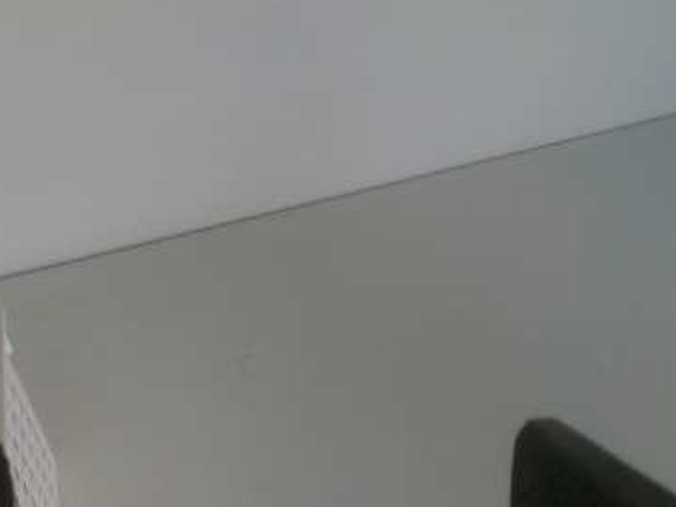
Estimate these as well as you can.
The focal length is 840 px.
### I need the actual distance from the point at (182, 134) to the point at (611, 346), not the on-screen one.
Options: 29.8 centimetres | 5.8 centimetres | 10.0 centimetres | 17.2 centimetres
29.8 centimetres

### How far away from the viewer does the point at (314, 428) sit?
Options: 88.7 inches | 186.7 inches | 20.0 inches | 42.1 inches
20.0 inches

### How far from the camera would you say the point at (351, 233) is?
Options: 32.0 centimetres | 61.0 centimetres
61.0 centimetres

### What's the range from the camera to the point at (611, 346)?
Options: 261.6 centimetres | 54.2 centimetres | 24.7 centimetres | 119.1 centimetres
54.2 centimetres

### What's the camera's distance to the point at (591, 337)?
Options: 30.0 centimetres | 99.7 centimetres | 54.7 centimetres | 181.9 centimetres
54.7 centimetres

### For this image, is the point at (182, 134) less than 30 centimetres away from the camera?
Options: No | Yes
No

